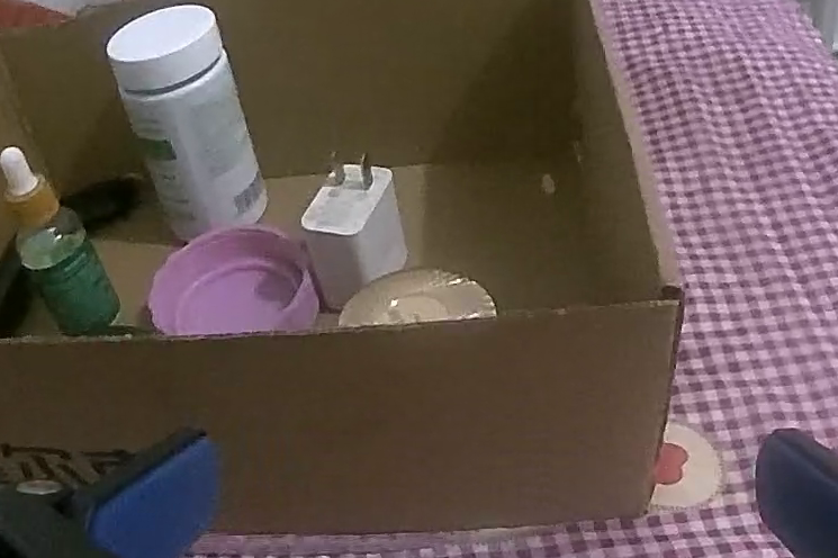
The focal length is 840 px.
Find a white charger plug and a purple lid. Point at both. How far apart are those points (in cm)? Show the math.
White charger plug: pixel (354, 226), depth: about 30.3 cm
Purple lid: pixel (234, 296), depth: about 32.5 cm
Gap across the image: about 6.0 cm
Depth gap = 32.5 - 30.3 = 2.2 cm
Distance = sqrt(gap across the image^2 + depth gap^2) = sqrt(6.0^2 + 2.2^2) = 6.4 cm
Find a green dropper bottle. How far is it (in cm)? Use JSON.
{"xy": [65, 257], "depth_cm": 29.5}
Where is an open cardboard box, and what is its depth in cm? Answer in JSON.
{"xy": [273, 403], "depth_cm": 21.3}
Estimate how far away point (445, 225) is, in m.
0.35
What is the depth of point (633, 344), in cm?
20.2
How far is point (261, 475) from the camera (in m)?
0.24
